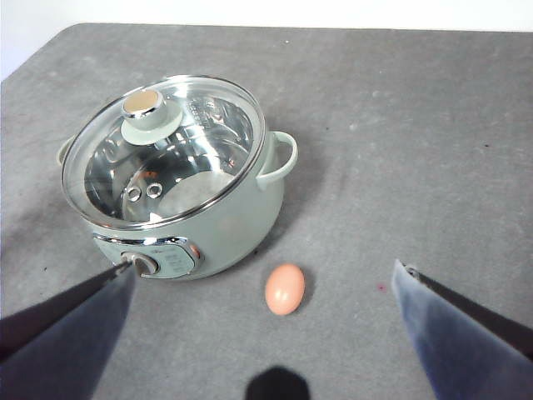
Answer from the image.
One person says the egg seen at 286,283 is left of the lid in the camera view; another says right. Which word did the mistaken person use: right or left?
Left.
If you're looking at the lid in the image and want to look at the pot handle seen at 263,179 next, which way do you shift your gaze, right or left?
Right.
